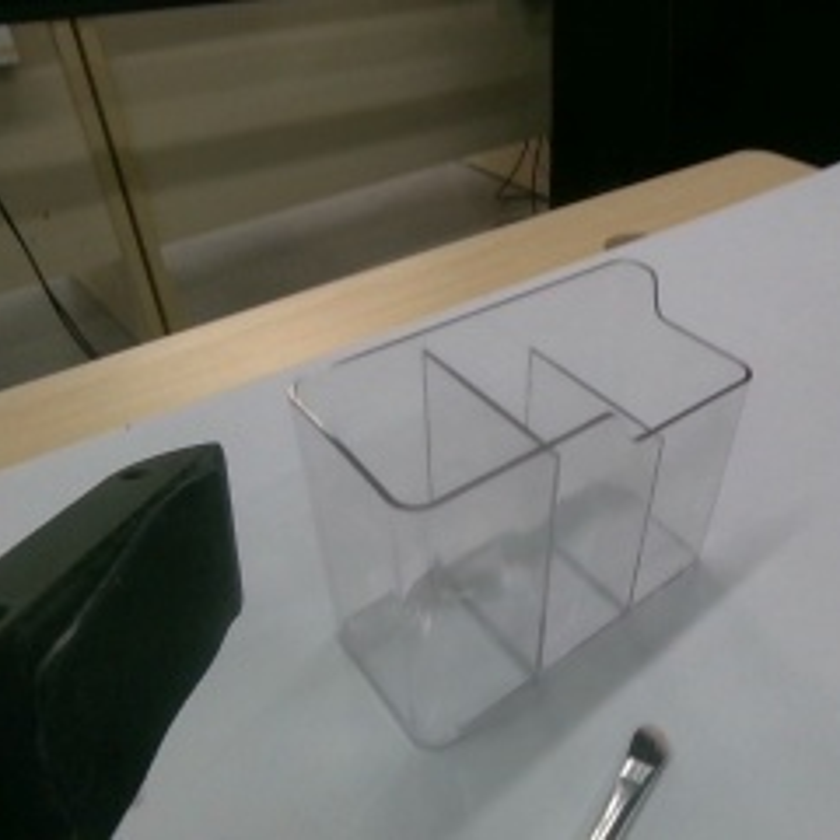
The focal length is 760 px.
Judging by the image, how wide do you think the organiser is?
5.5in.

how far away is the organiser from the camera in this shot
7.2in.

